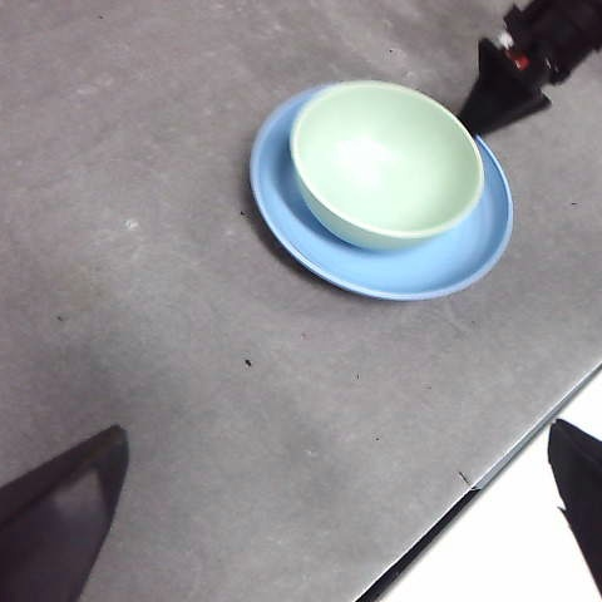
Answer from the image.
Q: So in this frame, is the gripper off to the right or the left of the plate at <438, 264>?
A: left
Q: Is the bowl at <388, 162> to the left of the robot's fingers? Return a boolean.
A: false
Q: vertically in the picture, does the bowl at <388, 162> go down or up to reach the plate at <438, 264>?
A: down
